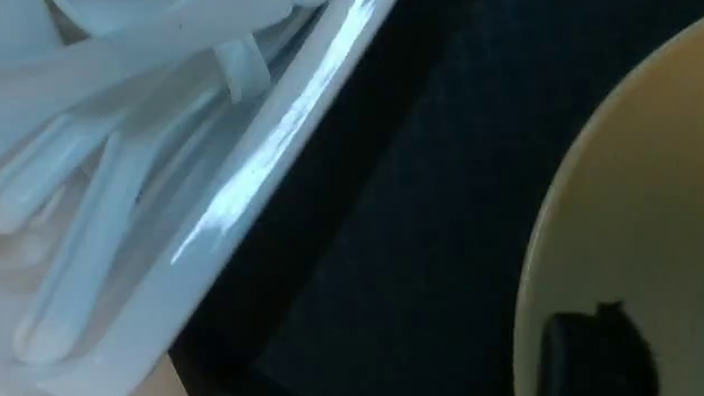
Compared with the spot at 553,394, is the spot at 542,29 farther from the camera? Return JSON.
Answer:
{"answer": true}
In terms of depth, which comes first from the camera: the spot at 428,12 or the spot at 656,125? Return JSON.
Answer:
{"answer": "spot at 656,125"}
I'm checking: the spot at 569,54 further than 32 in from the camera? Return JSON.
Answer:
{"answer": false}
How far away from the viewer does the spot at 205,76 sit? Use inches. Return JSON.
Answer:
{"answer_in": 12.2}
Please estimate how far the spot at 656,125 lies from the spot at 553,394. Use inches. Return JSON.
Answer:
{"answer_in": 7.7}
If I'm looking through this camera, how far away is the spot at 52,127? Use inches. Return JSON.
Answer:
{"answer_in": 11.4}
